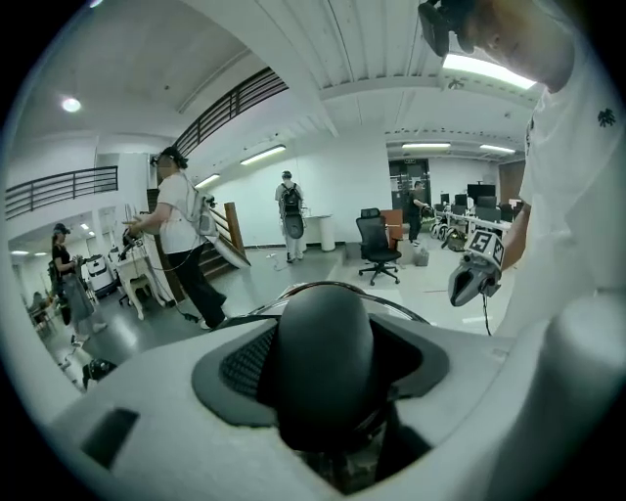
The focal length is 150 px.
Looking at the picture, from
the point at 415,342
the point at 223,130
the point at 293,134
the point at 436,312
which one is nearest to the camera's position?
the point at 415,342

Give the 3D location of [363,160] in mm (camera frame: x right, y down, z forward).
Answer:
(954, -1822, 2739)

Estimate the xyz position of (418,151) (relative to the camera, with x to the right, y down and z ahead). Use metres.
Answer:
(3.037, -2.940, 3.465)

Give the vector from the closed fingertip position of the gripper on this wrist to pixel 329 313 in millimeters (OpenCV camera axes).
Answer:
(0, -9, -15)

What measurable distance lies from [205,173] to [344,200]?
419.8 centimetres

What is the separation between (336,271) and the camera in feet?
7.904

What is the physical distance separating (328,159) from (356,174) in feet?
2.301

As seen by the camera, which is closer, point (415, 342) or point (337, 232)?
point (415, 342)

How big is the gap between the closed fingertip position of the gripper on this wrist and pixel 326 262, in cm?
238.3

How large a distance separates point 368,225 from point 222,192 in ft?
14.383

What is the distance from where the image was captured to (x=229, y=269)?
262.1cm

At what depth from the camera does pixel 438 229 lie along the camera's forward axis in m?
3.657

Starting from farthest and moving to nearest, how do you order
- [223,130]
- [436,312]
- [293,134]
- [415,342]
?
[293,134] → [223,130] → [436,312] → [415,342]

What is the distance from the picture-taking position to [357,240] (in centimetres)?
329.7

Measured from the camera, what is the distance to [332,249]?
3.116m

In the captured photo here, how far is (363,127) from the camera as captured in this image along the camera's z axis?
2498 millimetres

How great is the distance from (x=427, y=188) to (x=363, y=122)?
3.729 m

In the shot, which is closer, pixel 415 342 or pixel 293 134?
pixel 415 342

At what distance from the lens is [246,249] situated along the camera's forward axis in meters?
4.232

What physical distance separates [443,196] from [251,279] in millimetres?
5743

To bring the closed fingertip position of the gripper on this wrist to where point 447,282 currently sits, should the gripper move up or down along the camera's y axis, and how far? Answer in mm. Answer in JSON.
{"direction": "down", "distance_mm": 456}

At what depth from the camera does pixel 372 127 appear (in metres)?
2.444

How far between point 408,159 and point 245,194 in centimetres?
531.8

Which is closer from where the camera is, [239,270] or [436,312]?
[436,312]

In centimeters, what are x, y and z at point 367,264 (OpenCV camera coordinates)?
(98.3, 32.3, 281.9)

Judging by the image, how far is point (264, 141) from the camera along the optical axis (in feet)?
9.128

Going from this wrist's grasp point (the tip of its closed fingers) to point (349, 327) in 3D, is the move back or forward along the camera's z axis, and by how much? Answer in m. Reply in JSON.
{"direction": "back", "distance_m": 0.022}
